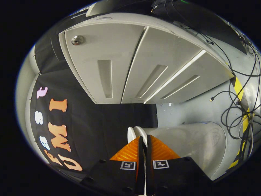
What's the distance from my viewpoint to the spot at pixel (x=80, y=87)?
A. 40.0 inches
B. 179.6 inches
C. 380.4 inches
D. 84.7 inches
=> A. 40.0 inches
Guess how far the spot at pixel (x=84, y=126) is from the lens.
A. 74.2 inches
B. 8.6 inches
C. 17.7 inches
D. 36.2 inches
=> D. 36.2 inches
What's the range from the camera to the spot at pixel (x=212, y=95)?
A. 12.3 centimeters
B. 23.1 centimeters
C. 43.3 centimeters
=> B. 23.1 centimeters
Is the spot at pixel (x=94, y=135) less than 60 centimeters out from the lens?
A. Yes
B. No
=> B. No
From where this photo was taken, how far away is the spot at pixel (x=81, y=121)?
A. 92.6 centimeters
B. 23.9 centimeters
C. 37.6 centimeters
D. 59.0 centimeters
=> A. 92.6 centimeters
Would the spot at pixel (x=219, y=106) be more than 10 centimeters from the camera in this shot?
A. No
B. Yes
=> B. Yes
